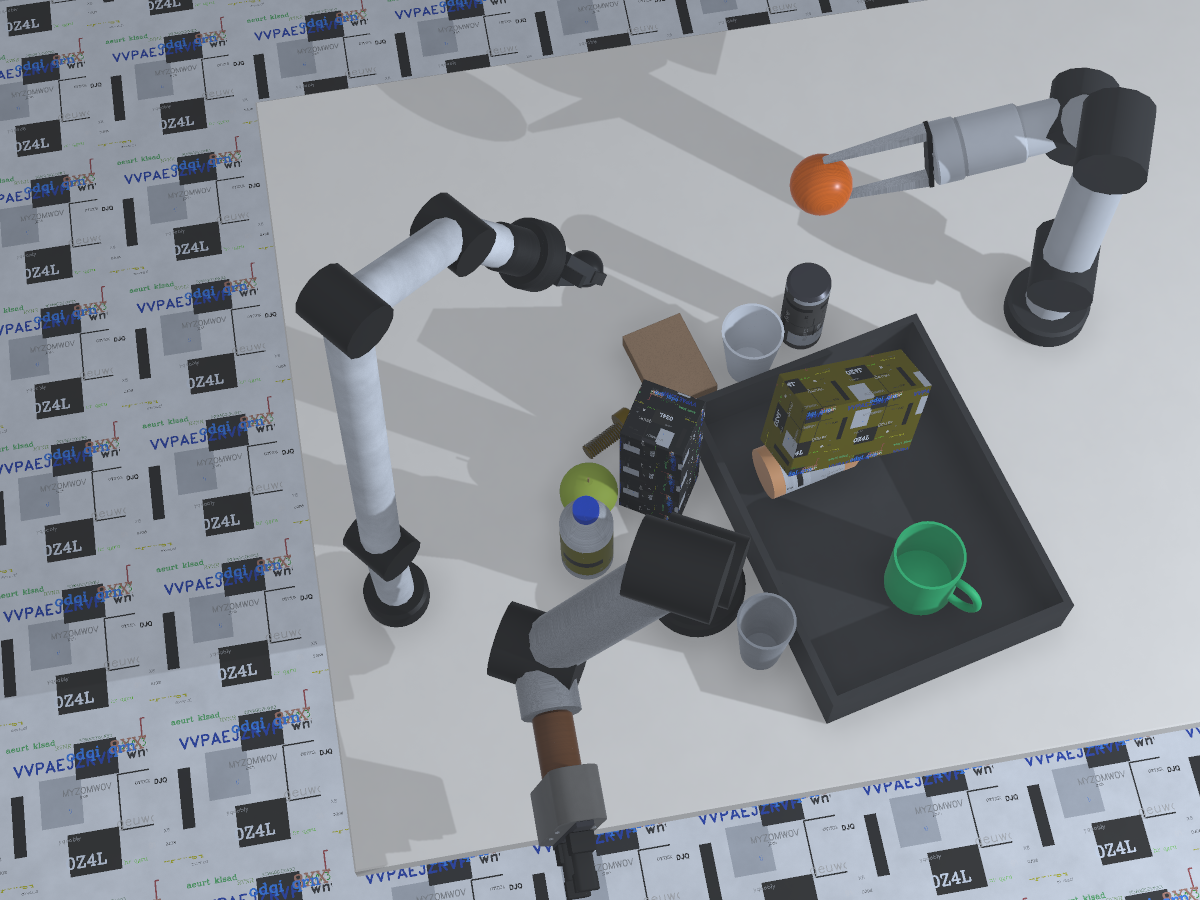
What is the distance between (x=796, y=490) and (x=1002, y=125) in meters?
0.49

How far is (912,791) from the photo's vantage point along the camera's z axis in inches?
119.53

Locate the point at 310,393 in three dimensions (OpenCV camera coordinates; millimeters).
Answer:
(-354, -69, 2446)

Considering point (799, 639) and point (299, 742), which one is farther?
point (299, 742)

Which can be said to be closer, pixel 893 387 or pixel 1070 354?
pixel 893 387

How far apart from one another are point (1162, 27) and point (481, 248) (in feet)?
3.85

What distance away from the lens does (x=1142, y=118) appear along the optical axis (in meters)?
2.09

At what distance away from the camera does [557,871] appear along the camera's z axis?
2992 millimetres

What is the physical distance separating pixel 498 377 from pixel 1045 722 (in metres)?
0.77

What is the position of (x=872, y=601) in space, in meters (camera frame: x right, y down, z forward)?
(0.318, 0.177, 2.334)

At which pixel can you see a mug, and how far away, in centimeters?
(928, 570), 234.5 centimeters

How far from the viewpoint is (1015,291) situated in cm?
245.6

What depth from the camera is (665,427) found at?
2.19 metres

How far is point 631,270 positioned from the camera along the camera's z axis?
251.0 centimetres

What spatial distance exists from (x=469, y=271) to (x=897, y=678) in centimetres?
68.4

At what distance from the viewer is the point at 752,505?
7.816ft

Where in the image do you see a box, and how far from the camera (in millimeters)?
[844,412], 2237 millimeters

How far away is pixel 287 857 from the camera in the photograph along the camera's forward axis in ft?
9.85

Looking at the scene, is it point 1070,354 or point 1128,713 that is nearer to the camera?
point 1128,713
